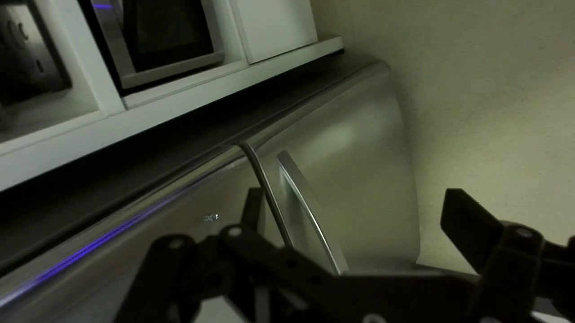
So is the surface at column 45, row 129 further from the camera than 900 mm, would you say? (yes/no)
No.

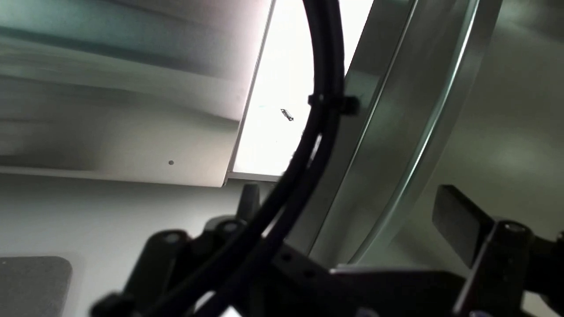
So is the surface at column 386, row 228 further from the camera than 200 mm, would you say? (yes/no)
Yes.

